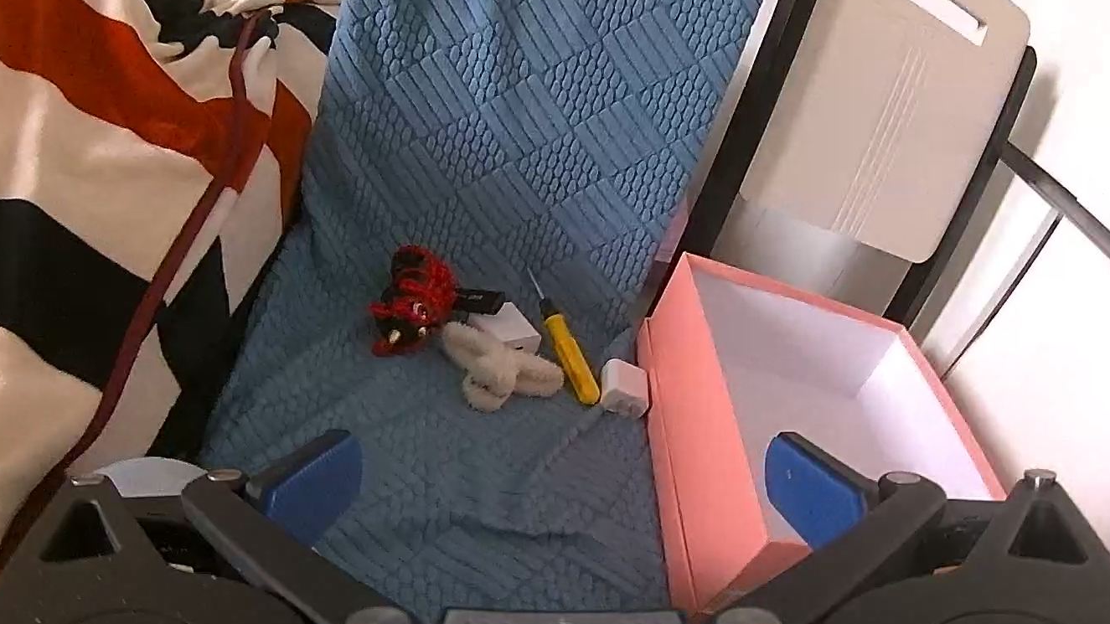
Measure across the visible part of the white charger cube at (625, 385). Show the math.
Actual size: about 5.2 cm
Opposite edges: (624, 414), (626, 362)
Size in the image = sqrt((626 - 624)^2 + (414 - 362)^2) = 52 px
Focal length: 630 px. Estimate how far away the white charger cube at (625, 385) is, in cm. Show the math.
Distance = focal length * actual size / size in the image = 630 * 5.2 / 52 = 63.0 cm
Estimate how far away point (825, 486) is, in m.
0.108
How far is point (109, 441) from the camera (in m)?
0.273
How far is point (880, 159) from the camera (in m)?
0.639
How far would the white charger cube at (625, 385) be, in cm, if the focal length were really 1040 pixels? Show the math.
Distance = focal length * actual size / size in the image = 1040 * 5.2 / 52 = 104.0 cm
